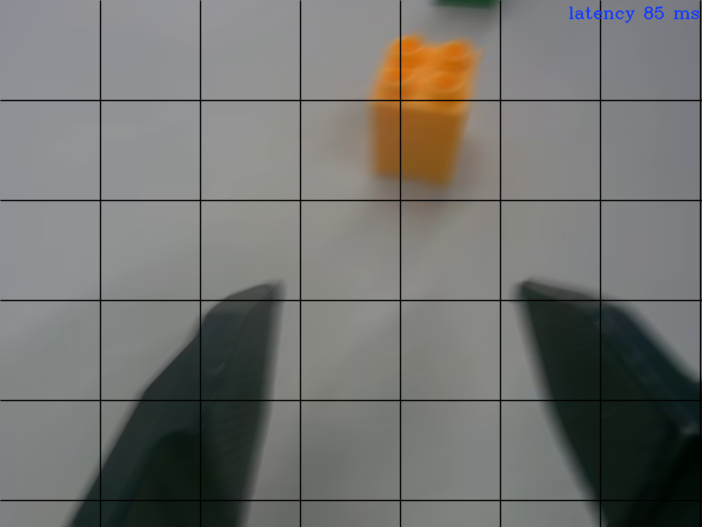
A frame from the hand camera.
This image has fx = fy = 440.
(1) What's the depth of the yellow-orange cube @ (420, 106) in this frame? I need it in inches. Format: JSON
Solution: {"answer_in": 5.6}
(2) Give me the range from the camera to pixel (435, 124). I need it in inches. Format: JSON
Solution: {"answer_in": 5.7}
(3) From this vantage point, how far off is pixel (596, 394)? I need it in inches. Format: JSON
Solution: {"answer_in": 2.7}
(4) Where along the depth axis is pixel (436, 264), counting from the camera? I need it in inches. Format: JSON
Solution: {"answer_in": 5.9}
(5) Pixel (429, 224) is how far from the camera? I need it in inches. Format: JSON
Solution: {"answer_in": 6.3}
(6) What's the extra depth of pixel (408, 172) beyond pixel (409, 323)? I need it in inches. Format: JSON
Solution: {"answer_in": 1.3}
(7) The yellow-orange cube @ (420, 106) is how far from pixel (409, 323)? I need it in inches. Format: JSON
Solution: {"answer_in": 2.8}
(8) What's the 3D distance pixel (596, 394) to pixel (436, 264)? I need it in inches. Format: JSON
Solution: {"answer_in": 3.3}
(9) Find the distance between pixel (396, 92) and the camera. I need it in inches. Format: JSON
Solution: {"answer_in": 5.6}
